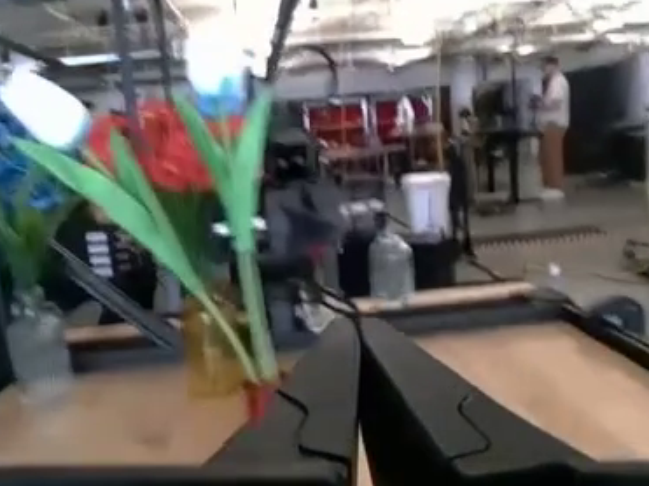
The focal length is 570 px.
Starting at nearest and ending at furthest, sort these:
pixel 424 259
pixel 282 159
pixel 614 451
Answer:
pixel 614 451 → pixel 282 159 → pixel 424 259

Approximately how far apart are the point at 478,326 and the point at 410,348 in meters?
0.698

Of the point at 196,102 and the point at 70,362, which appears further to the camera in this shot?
the point at 70,362

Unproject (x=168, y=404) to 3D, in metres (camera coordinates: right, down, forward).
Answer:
(-0.165, 0.170, 0.587)

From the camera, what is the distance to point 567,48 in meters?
5.110

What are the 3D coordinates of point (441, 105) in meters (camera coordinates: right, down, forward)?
(1.033, -1.222, 5.139)

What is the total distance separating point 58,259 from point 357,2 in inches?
185.13

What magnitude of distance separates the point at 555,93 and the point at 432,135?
113.9cm

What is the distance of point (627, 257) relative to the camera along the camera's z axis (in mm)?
4308

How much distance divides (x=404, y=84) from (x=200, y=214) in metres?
4.795

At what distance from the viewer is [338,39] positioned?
493.6 cm

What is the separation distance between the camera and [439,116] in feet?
16.914

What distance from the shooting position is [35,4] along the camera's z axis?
14.741 ft

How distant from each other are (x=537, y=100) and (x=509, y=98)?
9.95 inches

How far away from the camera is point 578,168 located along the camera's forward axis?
5.282 metres

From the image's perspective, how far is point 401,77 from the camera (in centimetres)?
505.1

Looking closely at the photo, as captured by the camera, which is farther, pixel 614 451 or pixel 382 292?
pixel 382 292

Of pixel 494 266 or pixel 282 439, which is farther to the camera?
pixel 494 266

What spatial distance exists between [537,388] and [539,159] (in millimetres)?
5134

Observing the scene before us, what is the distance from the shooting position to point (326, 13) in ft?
15.999

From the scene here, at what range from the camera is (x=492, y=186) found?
17.591 feet

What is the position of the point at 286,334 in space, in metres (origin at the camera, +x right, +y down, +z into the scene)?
(-0.050, 0.117, 0.723)

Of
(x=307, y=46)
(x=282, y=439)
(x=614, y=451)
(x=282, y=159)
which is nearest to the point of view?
(x=282, y=439)
